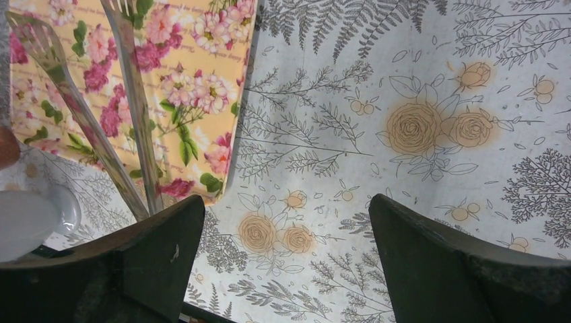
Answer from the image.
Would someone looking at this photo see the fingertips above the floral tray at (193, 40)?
nope
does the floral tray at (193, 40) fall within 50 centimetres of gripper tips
yep
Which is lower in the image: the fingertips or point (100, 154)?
the fingertips
